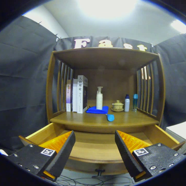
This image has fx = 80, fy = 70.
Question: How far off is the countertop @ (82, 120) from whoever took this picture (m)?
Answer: 0.376 m.

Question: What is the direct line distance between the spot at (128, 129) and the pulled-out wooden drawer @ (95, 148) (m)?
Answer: 0.219 m.

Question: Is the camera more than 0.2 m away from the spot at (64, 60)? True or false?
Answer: True.

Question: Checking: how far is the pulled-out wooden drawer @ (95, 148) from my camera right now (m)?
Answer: 0.284 m.

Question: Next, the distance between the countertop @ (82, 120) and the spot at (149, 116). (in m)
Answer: 0.371 m.

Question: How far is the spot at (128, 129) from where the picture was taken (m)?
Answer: 0.394 m.

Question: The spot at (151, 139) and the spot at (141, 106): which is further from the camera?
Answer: The spot at (141, 106).

